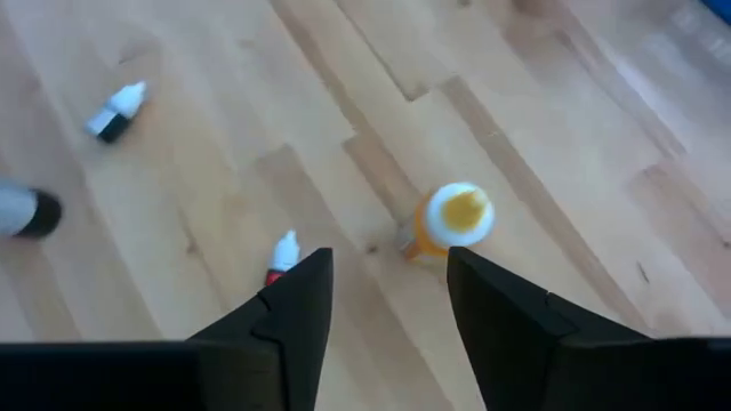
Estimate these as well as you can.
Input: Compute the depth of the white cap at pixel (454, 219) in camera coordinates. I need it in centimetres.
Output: 14.9
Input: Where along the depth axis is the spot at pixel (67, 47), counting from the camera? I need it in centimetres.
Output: 28.3
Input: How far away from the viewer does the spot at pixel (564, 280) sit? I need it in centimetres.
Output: 24.0
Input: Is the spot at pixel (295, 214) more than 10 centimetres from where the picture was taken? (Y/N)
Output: Y
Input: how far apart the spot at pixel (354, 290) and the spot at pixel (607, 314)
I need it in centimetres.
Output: 16.1
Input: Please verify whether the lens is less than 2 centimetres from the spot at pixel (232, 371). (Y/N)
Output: N
